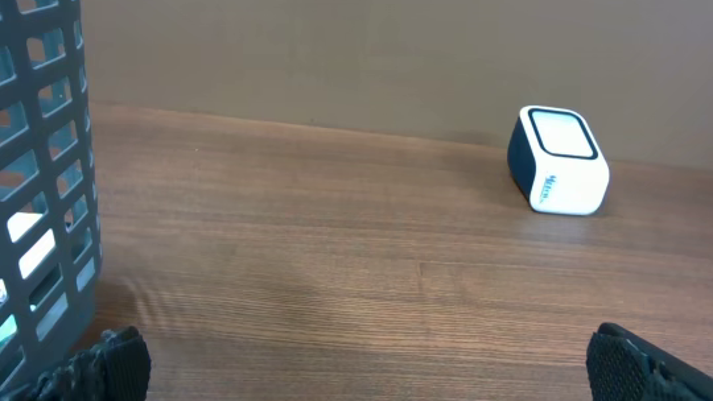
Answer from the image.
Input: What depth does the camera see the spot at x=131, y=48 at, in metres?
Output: Depth: 0.569 metres.
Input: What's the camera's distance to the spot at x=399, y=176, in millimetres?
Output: About 523 millimetres from the camera.
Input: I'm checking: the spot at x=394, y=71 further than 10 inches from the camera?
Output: Yes.
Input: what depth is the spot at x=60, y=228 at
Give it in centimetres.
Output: Around 20.6 centimetres.
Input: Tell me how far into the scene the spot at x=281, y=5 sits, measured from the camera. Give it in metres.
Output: Its depth is about 0.539 metres.
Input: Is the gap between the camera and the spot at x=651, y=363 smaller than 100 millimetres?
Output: Yes.
